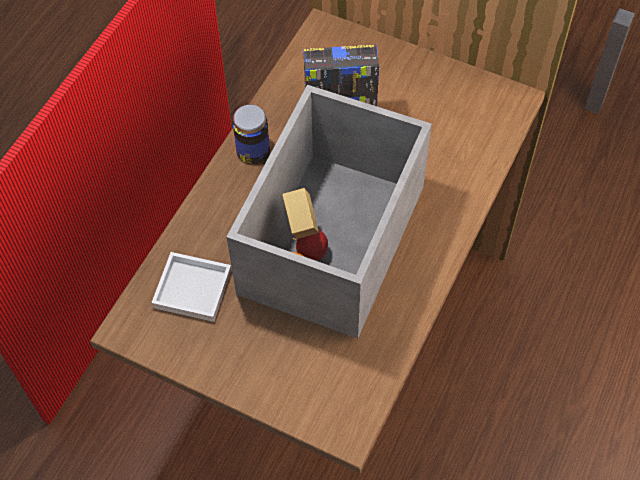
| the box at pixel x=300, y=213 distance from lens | 2.03 metres |
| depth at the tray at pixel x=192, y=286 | 2.10 metres |
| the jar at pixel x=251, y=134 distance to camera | 2.17 metres |
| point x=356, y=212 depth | 2.19 metres |
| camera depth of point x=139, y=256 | 2.87 metres |
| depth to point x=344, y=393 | 1.98 metres |
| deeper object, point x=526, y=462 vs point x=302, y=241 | point x=526, y=462 |
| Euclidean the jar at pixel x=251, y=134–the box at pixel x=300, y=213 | 0.24 metres |
